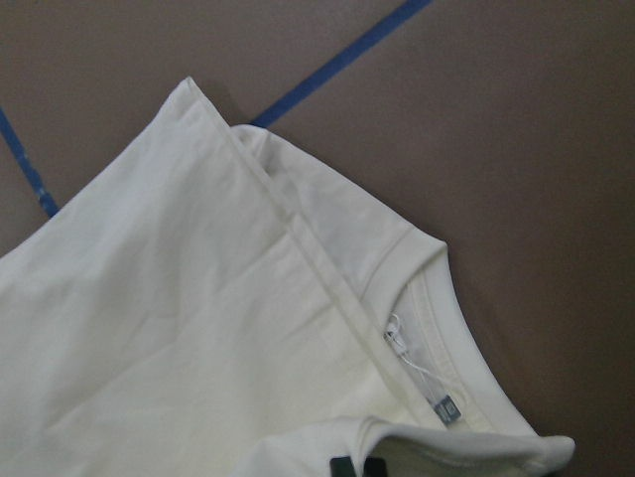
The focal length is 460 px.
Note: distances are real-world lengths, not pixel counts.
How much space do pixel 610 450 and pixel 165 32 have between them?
0.384 meters

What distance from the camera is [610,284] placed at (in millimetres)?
258

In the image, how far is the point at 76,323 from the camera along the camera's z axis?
324 millimetres

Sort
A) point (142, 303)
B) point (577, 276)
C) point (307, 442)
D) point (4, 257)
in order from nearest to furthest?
point (307, 442), point (577, 276), point (142, 303), point (4, 257)

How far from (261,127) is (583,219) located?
20.4 cm

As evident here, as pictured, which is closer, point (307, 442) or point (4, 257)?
point (307, 442)

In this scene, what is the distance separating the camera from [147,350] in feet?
1.024

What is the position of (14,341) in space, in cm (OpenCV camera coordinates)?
(-22.3, 7.6, 33.4)

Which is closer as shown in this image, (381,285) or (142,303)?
(381,285)

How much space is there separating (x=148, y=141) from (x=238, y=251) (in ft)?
0.334

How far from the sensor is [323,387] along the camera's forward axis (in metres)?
0.286

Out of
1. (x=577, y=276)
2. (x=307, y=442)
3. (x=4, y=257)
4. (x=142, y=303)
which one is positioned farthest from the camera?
(x=4, y=257)

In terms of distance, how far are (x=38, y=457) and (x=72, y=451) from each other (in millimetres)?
29

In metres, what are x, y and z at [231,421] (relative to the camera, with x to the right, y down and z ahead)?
(-0.057, 0.120, 0.298)

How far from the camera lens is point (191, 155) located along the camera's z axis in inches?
12.21

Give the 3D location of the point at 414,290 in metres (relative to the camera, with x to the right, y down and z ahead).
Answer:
(0.058, 0.032, 0.278)

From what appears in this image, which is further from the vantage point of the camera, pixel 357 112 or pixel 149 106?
pixel 149 106

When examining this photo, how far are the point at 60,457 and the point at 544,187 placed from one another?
0.369 m

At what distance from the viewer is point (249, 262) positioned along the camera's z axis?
299 millimetres

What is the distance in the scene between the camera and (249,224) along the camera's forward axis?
299mm

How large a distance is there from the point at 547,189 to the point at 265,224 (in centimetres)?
17.1

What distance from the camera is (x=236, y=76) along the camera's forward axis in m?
0.311

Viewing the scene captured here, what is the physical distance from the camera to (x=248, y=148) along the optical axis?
300 millimetres
